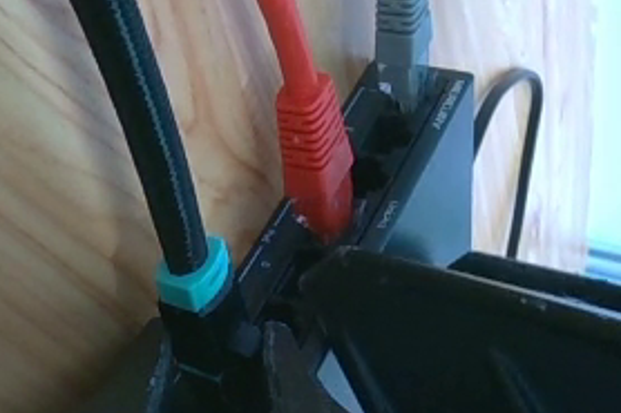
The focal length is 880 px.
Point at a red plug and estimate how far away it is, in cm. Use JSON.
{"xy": [318, 155], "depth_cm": 15.9}
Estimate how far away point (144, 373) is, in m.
0.119
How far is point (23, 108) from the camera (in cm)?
11.0
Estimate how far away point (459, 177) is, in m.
0.204
